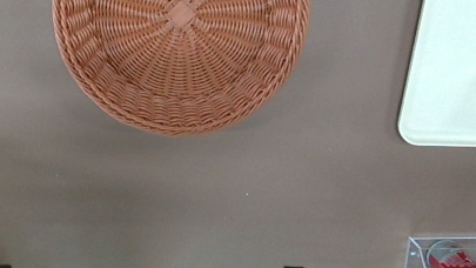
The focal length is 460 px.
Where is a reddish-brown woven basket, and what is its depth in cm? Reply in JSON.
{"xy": [180, 8], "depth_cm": 56.1}
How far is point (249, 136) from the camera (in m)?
0.632
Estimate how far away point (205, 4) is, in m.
0.560
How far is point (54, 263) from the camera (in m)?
0.699
